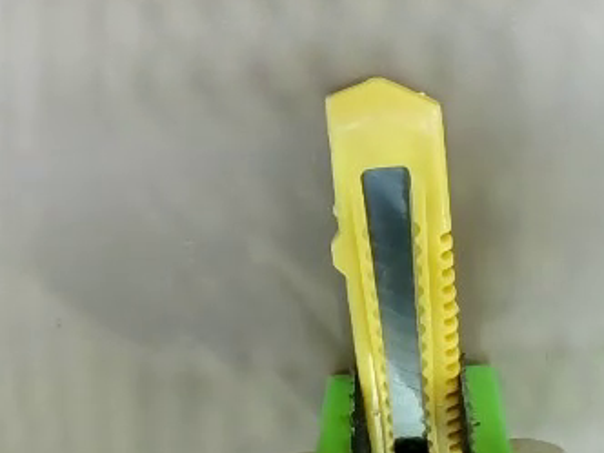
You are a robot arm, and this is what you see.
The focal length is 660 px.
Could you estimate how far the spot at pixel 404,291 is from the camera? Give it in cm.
About 12.7 cm.
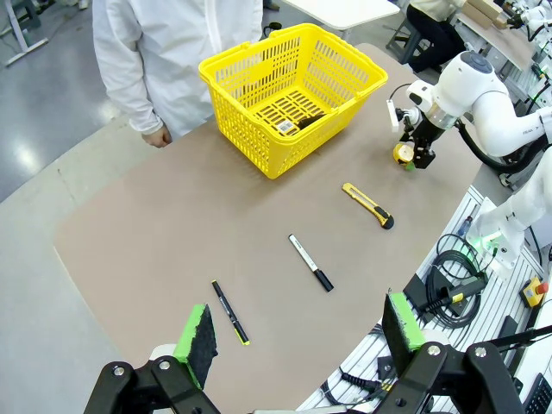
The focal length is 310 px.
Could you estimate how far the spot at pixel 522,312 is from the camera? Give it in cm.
About 82.1 cm.
